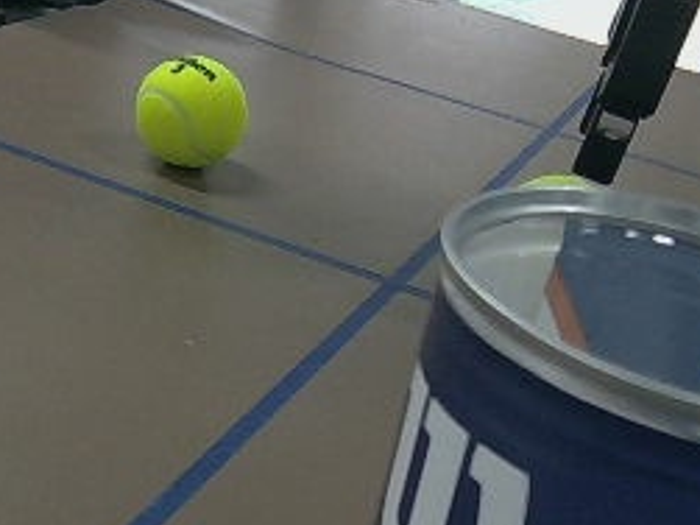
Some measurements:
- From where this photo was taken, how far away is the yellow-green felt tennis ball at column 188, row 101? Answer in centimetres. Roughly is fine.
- 76 cm
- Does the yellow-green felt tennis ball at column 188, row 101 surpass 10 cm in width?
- no
